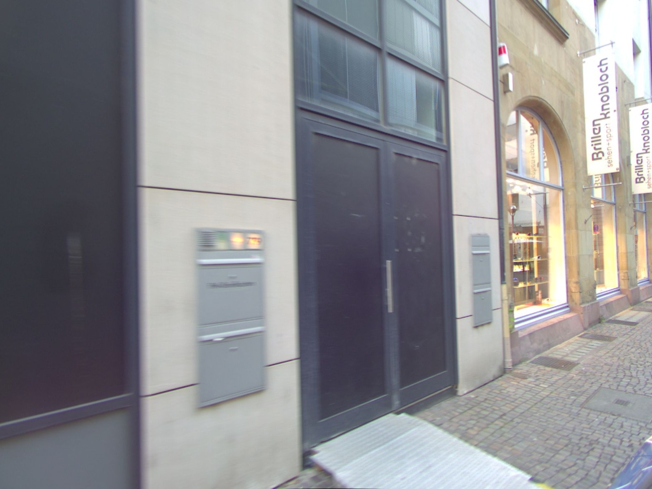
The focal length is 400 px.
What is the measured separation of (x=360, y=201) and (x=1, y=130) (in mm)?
2183

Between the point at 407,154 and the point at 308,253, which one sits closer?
the point at 308,253

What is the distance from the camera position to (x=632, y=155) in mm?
10160

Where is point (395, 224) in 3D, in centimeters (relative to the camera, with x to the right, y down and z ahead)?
(59, -16, 345)

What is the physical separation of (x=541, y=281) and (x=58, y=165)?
7.85 m

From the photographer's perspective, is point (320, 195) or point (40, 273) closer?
point (40, 273)

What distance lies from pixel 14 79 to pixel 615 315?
33.1 ft

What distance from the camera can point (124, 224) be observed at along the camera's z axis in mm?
2024

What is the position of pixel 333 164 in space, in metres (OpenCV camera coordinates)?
(0.06, -0.57, 2.97)

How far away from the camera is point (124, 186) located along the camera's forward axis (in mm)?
2028

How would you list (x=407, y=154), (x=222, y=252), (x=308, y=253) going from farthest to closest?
(x=407, y=154) → (x=308, y=253) → (x=222, y=252)

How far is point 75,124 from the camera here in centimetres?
188

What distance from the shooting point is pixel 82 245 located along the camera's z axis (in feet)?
6.22

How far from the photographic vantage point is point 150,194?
6.85ft

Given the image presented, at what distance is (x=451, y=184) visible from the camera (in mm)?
4064

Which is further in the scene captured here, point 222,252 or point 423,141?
point 423,141

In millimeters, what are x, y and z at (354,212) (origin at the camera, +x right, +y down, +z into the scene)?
(225, -237, 3158)

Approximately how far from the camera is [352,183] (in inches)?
123

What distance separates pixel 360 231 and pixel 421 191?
2.82ft

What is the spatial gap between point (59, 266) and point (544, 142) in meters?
7.94

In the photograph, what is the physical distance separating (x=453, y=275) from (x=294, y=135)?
223 cm

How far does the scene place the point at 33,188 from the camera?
1.77m

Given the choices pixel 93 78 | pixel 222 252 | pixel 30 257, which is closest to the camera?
pixel 30 257
